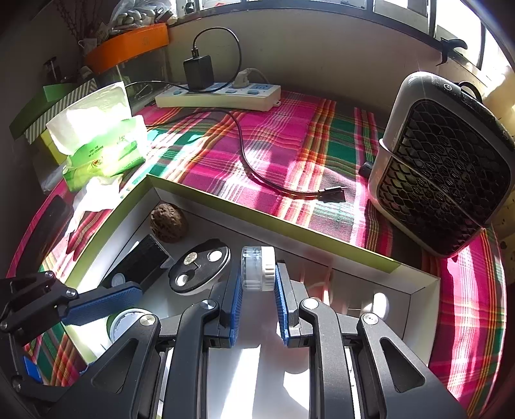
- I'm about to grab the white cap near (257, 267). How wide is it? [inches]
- 0.7 in
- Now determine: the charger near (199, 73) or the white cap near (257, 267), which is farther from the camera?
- The charger sits farther back.
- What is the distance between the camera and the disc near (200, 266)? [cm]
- 11.5 cm, roughly.
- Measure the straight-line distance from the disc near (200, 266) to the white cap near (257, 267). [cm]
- roughly 3.7 cm
